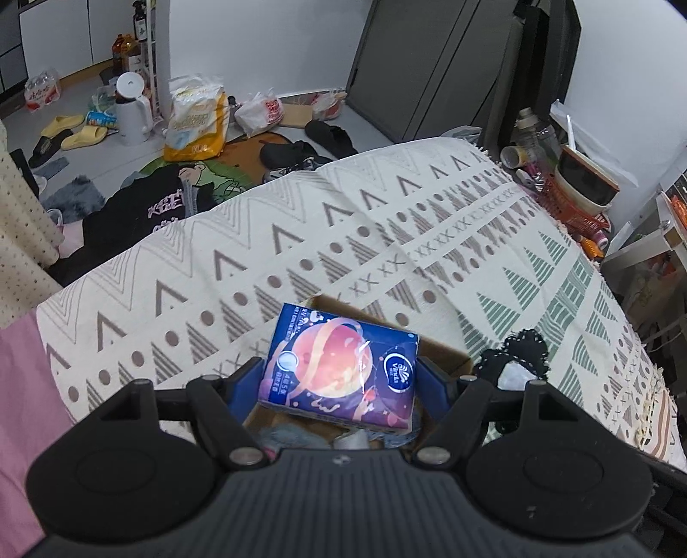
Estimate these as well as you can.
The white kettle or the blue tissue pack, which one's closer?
the blue tissue pack
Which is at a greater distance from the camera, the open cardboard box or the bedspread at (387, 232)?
The more distant is the bedspread.
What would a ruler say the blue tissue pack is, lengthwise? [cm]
I'd guess 6.7 cm.
